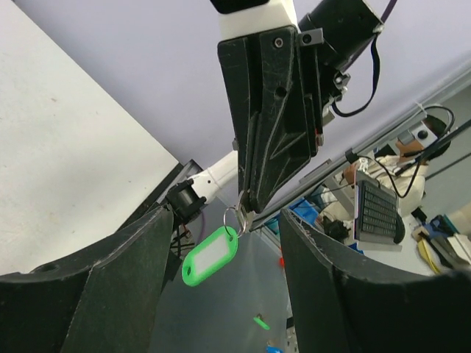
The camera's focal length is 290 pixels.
- If I'm looking through this camera, how far away is the green tag at x=216, y=250?
- 16.6 cm.
- lateral offset of the green tag at x=216, y=250 from the gripper fingers?
- Left by 0.5 cm.
